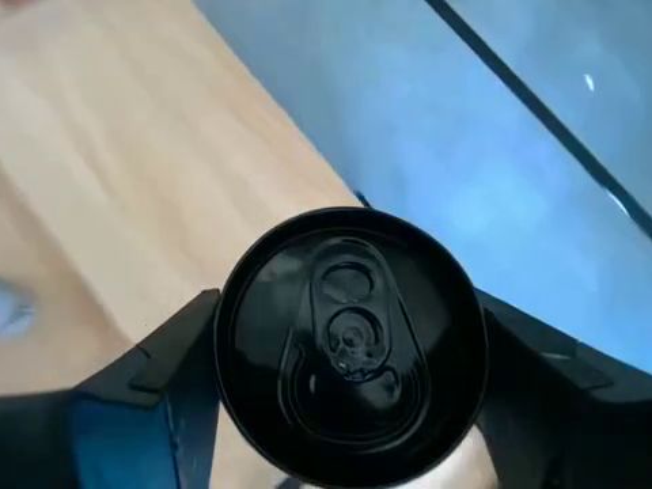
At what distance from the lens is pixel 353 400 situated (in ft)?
0.30

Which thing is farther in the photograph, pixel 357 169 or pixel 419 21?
pixel 419 21

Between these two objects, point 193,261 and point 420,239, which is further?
point 193,261

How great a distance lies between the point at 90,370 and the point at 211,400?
38.8cm

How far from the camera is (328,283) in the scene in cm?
9.5

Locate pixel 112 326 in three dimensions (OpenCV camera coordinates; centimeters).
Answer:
(-21.1, 8.1, 42.3)

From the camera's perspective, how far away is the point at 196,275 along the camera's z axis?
311mm

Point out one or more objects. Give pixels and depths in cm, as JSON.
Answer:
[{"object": "slim silver beverage can", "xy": [347, 347], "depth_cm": 9.2}]

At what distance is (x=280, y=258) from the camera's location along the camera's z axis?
97mm

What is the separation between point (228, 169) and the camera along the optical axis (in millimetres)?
336

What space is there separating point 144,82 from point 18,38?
0.10 m

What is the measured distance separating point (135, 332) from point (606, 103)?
1.91 meters

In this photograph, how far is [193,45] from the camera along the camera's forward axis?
0.35 metres

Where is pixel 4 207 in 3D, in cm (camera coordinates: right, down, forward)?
(-32.7, -3.8, 42.8)

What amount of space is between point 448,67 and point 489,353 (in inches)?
64.79

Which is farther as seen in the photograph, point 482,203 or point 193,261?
point 482,203

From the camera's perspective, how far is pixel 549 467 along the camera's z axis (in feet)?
0.24

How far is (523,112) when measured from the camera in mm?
1583
